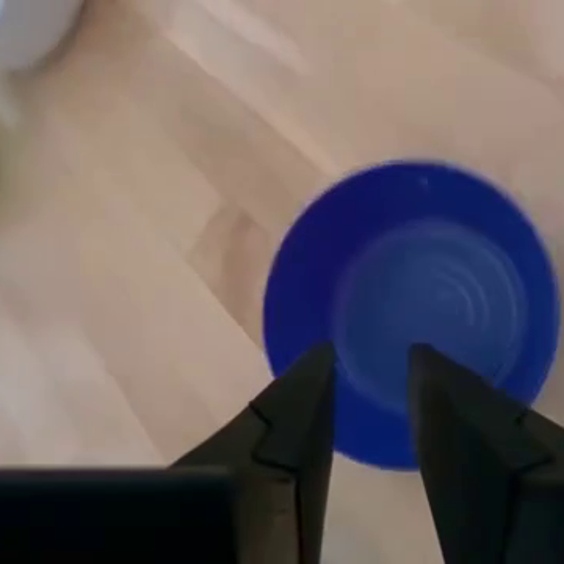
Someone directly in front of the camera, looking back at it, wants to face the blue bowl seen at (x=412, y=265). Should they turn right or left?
Left
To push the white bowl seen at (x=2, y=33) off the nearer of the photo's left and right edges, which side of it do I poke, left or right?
Right
